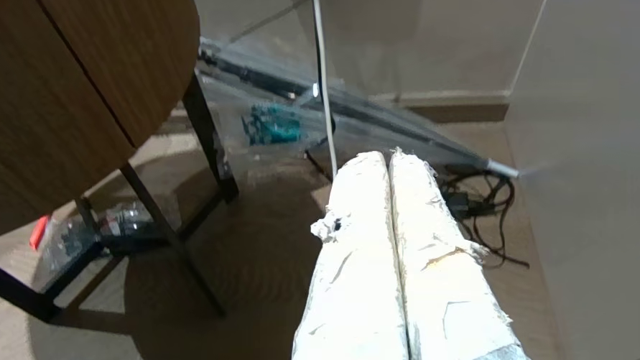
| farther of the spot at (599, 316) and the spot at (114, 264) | The spot at (114, 264) |
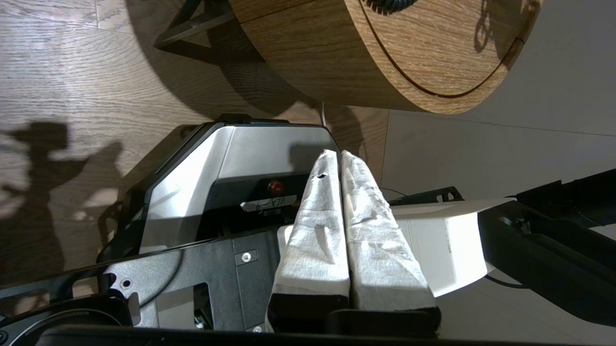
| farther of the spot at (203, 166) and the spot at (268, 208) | The spot at (268, 208) |
